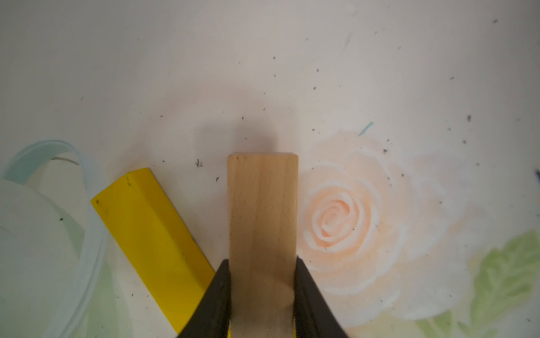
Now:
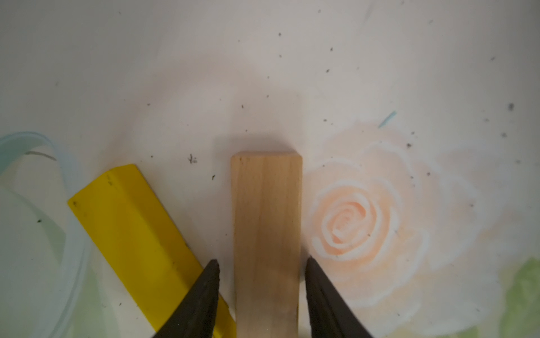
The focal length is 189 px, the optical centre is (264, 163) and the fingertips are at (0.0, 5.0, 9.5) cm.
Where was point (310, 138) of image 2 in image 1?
[301, 144]
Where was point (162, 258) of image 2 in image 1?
[173, 250]
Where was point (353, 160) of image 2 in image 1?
[338, 163]
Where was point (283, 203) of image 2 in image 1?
[279, 201]
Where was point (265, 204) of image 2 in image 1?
[262, 203]
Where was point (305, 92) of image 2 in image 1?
[296, 105]
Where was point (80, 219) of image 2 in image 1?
[101, 216]
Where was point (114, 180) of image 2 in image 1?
[133, 182]
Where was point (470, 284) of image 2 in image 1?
[442, 272]
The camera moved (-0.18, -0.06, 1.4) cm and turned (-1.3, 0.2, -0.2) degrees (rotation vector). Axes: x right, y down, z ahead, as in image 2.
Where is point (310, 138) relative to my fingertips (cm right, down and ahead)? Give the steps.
Same point in image 1: (301, 144)
Lens distortion: small
Corrected for the turn = (301, 144) rotated by (1.3, -0.2, 0.2) degrees = (300, 140)
Disparity in x = 300 - 310 = -10 px
Pixels from centre = 300 - 264 = 36 px
Depth = (focal length · move right - pixels from centre · move ahead) / disparity = (189 · (-0.18) - 36 · 1.4) / (-10) = (-34.02 - 50.4) / (-10) = -84.42 / (-10) = 8.4 cm
Right of the camera = (x - centre x) · depth / focal length = (310 - 264) · 8.4 / 189 = 2.0 cm
Down from the camera = (y - centre y) · depth / focal length = (138 - 163) · 8.4 / 189 = -1.1 cm
Offset = (right, down, depth) - fingertips = (2.0, -1.1, 8.4) - (0.0, 5.0, 9.5) = (2.0, -6.1, -1.1) cm
Would closing now pinch that exact spot? no
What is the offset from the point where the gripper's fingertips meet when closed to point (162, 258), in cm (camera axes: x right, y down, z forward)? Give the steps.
Same point in image 1: (173, 250)
Lens distortion: small
Corrected for the turn = (173, 250) rotated by (1.3, -0.2, 0.2) degrees = (173, 245)
Disparity in y = 245 - 258 = -13 px
Pixels from centre = 245 - 163 = 82 px
Depth = (focal length · move down - pixels from centre · move ahead) / disparity = (189 · (-0.06) - 82 · 1.4) / (-13) = (-11.34 - 114.8) / (-13) = -126.14 / (-13) = 9.7 cm
Right of the camera ≈ -5.2 cm
Down from the camera ≈ 4.6 cm
Offset = (right, down, depth) - fingertips = (-5.2, 4.6, 9.7) - (0.0, 5.0, 9.5) = (-5.2, -0.4, 0.2) cm
Would closing now pinch that exact spot? no
